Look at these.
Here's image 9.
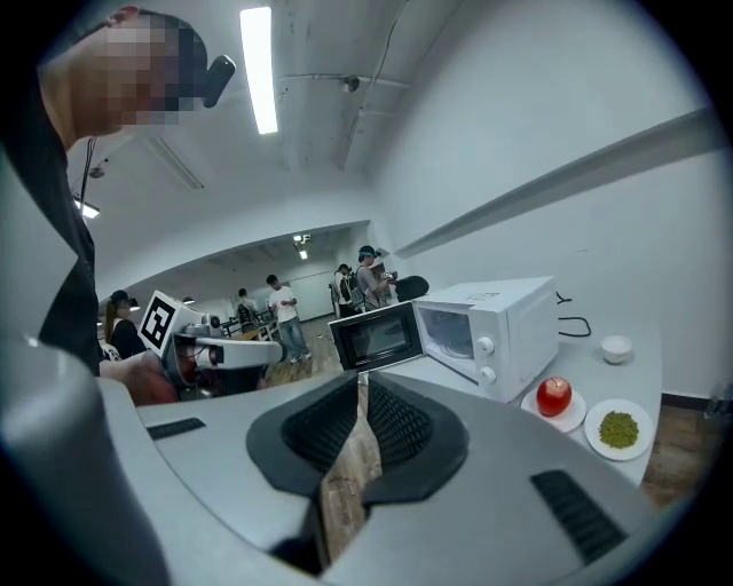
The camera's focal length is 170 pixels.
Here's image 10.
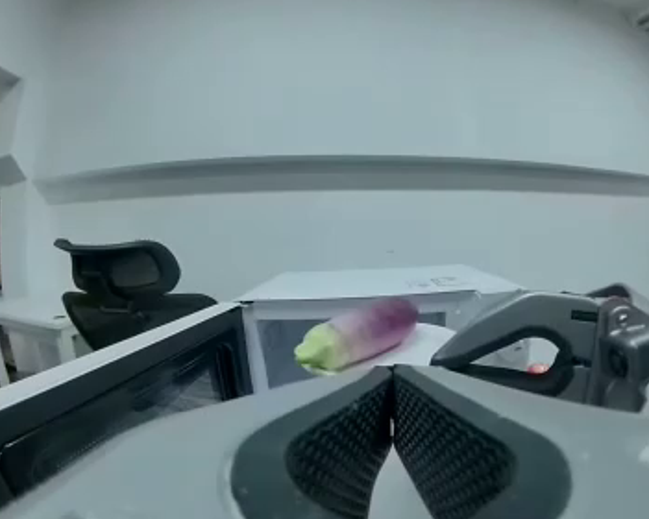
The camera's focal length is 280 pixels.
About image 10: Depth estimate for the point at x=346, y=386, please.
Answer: The depth is 0.09 meters.
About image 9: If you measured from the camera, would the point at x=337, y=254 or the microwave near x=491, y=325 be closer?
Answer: It looks like the microwave near x=491, y=325 is nearer.
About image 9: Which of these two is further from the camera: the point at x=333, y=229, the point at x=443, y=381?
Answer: Farther: the point at x=333, y=229
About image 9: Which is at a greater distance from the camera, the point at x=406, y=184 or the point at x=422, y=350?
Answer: My answer is the point at x=406, y=184.
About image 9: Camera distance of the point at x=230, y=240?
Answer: I'd say 2.30 meters.
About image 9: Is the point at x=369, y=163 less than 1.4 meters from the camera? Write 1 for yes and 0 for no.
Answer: 0
